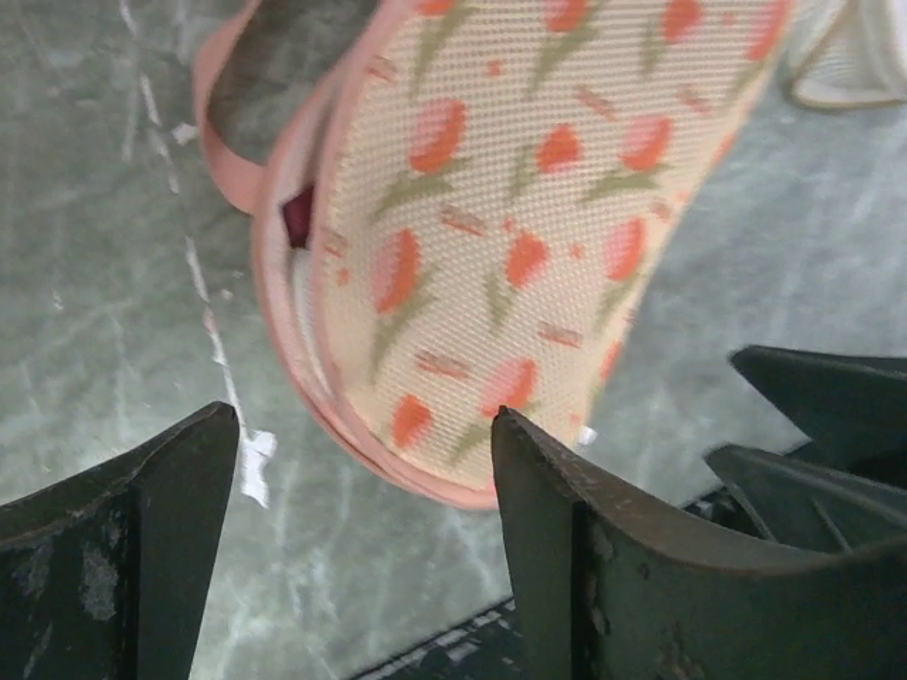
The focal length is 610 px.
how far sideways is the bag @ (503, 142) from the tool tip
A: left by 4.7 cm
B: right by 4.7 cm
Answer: B
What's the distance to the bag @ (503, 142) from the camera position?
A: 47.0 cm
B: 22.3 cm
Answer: B
